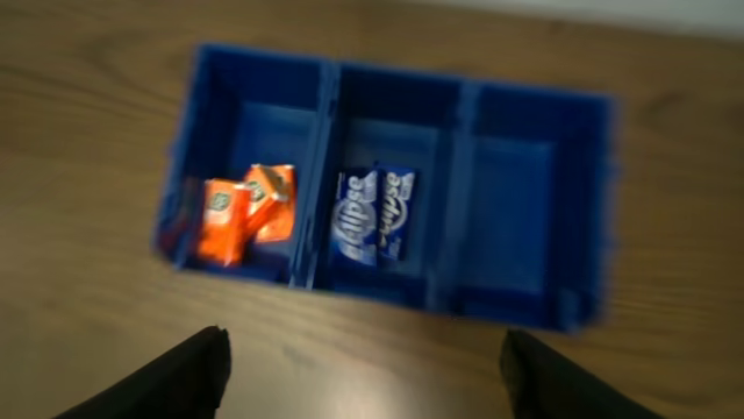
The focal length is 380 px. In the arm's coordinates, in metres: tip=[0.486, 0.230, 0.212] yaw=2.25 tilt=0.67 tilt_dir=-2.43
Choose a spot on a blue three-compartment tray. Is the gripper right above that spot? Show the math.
Blue three-compartment tray: pixel (502, 143)
Spot straight below the gripper: (376, 296)
Gap right in the picture ~ 0.109 m
Gap up in the picture ~ 0.135 m
Picture right, in the arm's axes = (cos(yaw), sin(yaw)) = (cos(2.25), sin(2.25)) = (-0.628, 0.778)
Picture up, in the arm's axes = (-sin(yaw), cos(yaw)) = (-0.778, -0.628)
Move = gap right * picture right + gap up * picture up = 0.109 * (-0.628, 0.778) + 0.135 * (-0.778, -0.628) = (-0.173, 0.000) m
Target = tip + move = (0.486, 0.230) + (-0.173, 0.000) = (0.313, 0.230) m
Distance to move = sqrt((-0.173)**2 + 0.000**2) = 0.173 m
Lined up (within 0.02 m)? 0.173 >= 0.02, so no
